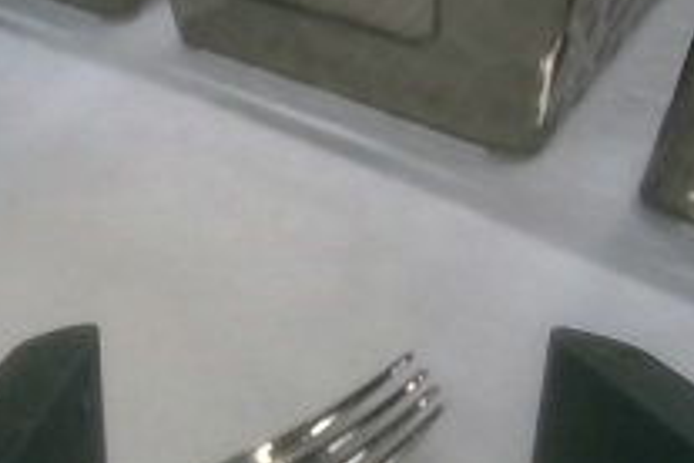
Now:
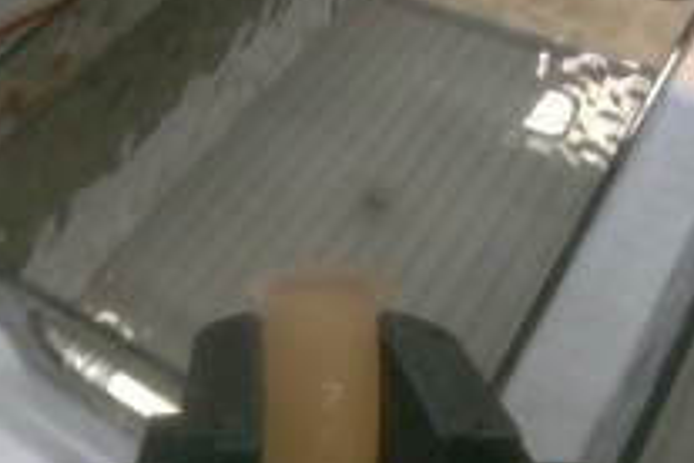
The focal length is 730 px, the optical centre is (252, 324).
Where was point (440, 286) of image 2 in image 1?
out of view
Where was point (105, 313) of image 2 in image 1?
hidden
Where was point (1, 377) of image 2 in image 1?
[160, 54]
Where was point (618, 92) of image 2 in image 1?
out of view
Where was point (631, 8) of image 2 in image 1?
out of view
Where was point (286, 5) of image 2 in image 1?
out of view
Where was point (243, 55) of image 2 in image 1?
out of view
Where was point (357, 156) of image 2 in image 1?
out of view
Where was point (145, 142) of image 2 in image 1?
out of view
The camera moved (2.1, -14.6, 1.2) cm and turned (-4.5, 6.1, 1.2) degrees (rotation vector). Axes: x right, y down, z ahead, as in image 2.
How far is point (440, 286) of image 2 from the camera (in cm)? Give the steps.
Match in image 1: out of view, so can't triangulate
Estimated depth ≈ 26.5 cm
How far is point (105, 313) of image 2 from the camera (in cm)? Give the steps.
Match in image 1: hidden, so can't triangulate
Estimated depth ≈ 26.7 cm
